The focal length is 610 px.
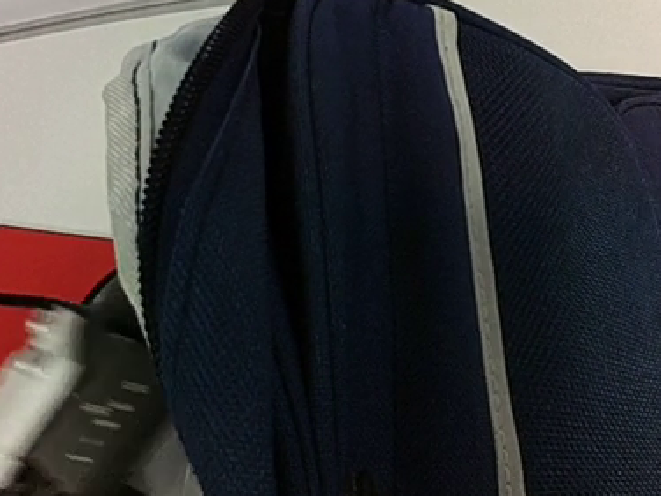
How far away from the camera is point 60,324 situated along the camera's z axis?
0.111 meters

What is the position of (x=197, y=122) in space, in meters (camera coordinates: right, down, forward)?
(-0.022, -0.020, 0.095)

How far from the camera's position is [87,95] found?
51.7 centimetres

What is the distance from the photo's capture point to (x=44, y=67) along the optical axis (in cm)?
55.8

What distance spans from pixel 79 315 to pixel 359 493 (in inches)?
2.50

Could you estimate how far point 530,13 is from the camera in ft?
1.427

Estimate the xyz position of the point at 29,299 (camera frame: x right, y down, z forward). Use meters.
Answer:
(-0.223, 0.042, 0.413)

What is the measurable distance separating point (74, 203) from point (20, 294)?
87mm

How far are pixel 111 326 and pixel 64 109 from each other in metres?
0.474

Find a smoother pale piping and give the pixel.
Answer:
[480, 292]

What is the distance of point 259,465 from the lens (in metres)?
0.080

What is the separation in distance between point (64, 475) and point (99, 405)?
0.018 metres

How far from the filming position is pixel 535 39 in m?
0.421

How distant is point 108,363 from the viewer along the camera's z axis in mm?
113

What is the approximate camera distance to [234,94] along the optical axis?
104 millimetres
